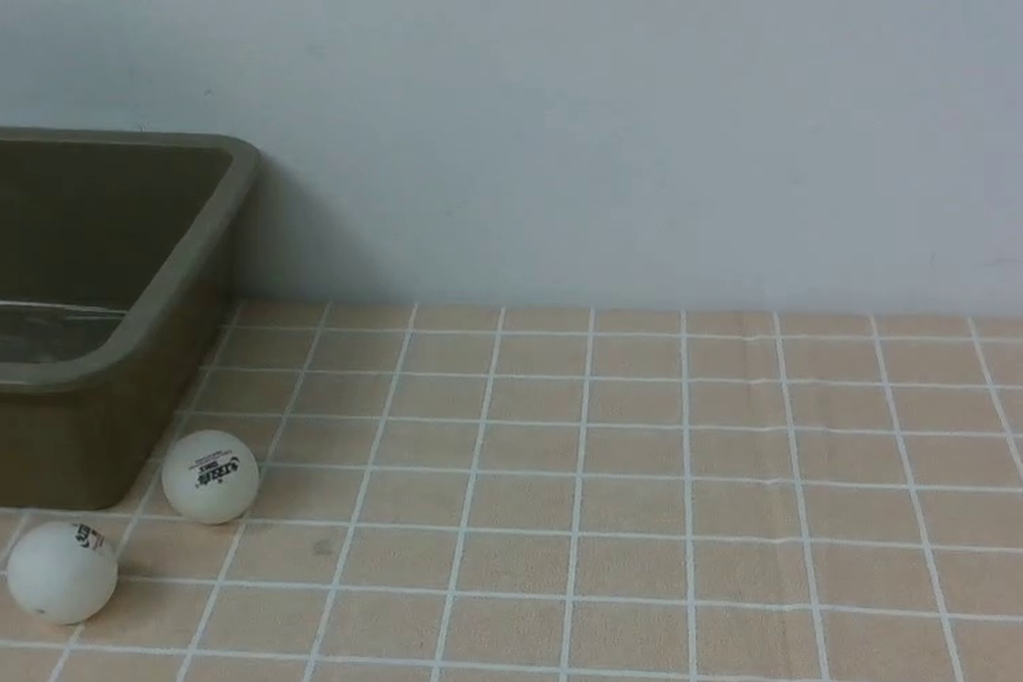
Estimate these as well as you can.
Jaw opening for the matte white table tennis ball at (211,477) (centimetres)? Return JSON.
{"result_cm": 3.9}
